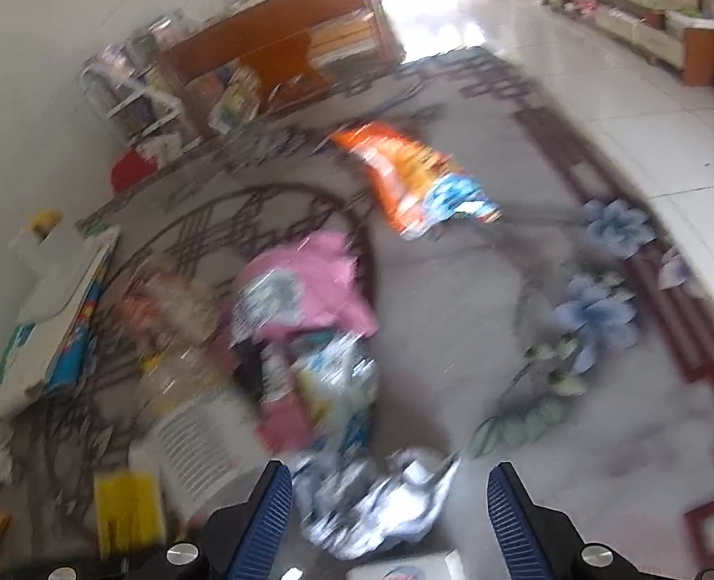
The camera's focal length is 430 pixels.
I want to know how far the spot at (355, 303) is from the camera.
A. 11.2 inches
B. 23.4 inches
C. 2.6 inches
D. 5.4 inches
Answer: A.
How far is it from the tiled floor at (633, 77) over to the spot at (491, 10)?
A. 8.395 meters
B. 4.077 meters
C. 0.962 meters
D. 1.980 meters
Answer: D.
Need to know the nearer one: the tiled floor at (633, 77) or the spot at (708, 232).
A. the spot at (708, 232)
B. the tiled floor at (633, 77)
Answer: A.
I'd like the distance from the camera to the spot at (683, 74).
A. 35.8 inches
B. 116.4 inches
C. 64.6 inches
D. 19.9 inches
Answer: C.
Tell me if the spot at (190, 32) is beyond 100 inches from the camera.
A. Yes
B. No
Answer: B.
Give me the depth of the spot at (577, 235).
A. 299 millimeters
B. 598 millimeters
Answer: A.
